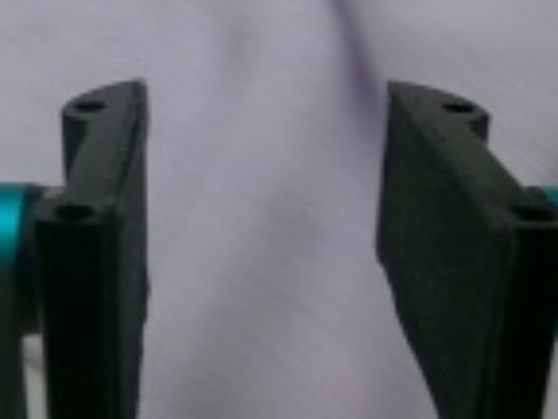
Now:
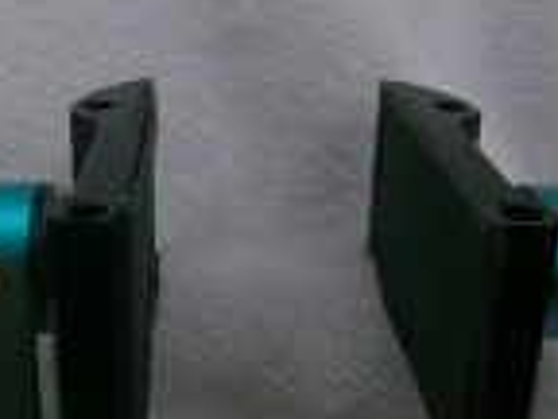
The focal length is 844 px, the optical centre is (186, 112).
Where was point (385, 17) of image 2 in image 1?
[319, 355]
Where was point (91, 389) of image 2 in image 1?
on the gripper
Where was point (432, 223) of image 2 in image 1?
on the gripper
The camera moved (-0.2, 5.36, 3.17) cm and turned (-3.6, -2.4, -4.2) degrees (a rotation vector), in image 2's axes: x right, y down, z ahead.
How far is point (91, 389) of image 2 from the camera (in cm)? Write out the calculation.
Match in image 1: it moves with the camera, so can't triangulate
Estimated depth ≈ 7.4 cm
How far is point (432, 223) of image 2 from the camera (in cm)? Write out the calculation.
Match in image 1: it moves with the camera, so can't triangulate
Estimated depth ≈ 8.1 cm
